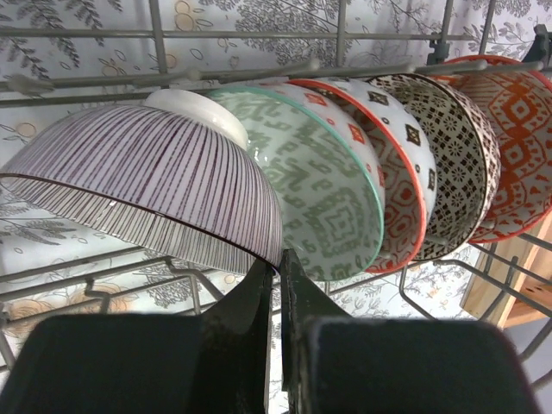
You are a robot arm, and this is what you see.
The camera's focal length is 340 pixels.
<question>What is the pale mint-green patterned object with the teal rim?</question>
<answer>It is a bowl.</answer>
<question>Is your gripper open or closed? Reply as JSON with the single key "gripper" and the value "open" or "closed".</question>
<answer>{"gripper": "closed"}</answer>
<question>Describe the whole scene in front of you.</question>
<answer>Several patterned bowls stand in a row in a grey wire rack, in mint green, red, brown and orange-red designs. My black gripper is at the rim of a bowl with thin dark stripes. Under the rack is a white surface printed with leaves and flowers.</answer>
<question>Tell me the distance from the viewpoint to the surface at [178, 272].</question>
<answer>It's roughly 24.9 centimeters from the lens.</answer>
